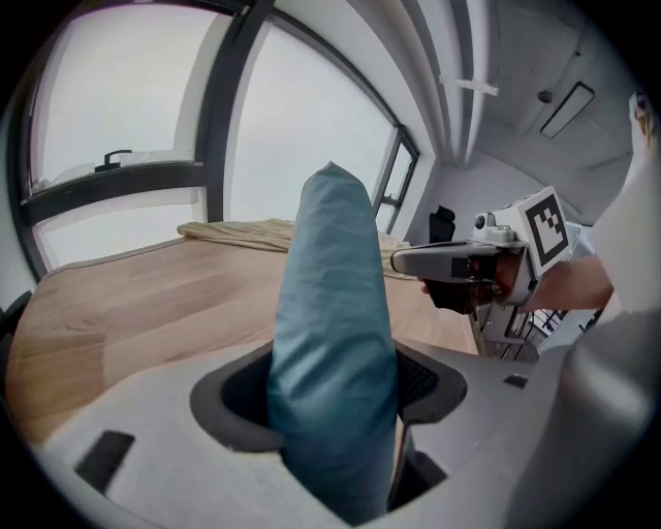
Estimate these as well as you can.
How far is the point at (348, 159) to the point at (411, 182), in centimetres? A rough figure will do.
Roughly 167 cm.

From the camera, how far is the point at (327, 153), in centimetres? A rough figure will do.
It's 100 cm away.

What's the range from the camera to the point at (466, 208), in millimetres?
Roughly 2360 mm.

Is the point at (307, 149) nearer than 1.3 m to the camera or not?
yes

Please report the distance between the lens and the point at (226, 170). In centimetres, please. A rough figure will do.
60 cm from the camera.

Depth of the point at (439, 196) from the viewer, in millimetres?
Roughly 2654 mm.

